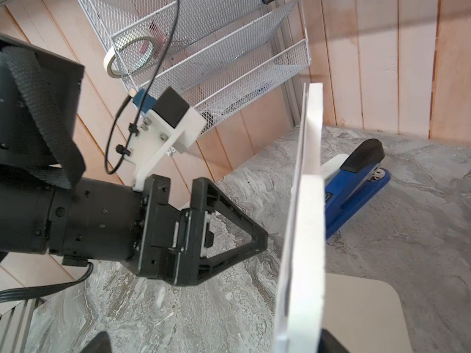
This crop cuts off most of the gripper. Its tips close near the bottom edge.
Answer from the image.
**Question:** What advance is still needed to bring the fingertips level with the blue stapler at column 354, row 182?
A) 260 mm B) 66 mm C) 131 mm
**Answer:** A

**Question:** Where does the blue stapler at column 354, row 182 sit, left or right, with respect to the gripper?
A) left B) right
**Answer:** B

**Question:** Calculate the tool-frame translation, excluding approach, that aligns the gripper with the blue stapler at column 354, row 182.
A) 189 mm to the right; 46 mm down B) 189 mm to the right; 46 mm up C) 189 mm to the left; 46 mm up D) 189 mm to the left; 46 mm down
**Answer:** A

